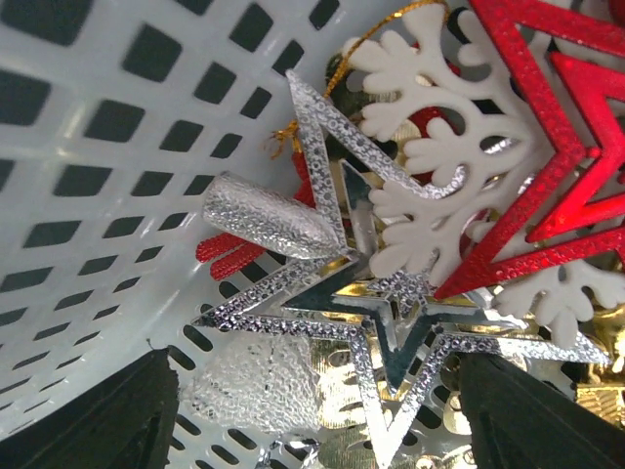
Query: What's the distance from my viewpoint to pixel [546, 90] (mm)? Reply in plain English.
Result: The distance between the lens and pixel [546, 90] is 68 millimeters.
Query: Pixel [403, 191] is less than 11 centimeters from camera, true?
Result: Yes
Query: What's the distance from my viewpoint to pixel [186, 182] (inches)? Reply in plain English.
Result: Measured from the camera, pixel [186, 182] is 3.0 inches away.
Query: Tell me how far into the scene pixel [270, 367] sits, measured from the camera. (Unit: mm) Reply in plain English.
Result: From the lens, pixel [270, 367] is about 106 millimeters away.
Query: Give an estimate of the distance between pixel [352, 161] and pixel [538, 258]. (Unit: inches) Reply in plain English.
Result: Straight-line distance, pixel [352, 161] to pixel [538, 258]: 1.6 inches.
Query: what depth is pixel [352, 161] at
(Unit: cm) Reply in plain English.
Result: The distance between the lens and pixel [352, 161] is 7.8 centimeters.
